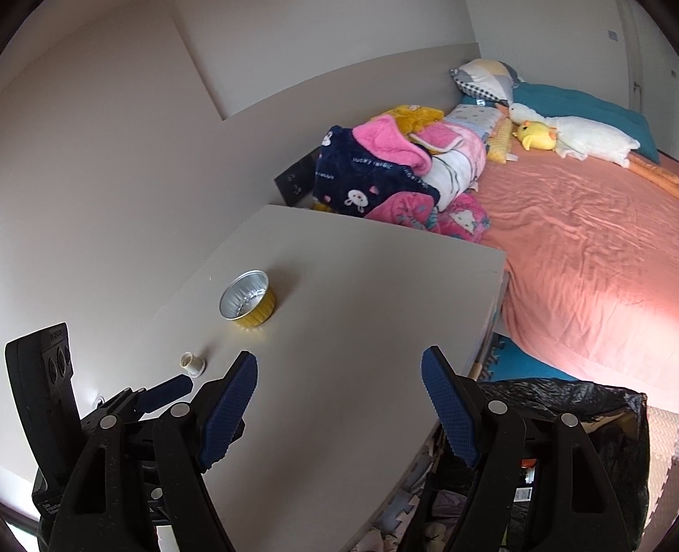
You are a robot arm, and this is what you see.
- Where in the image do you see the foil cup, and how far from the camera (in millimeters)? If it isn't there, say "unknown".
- (247, 299), 383 mm
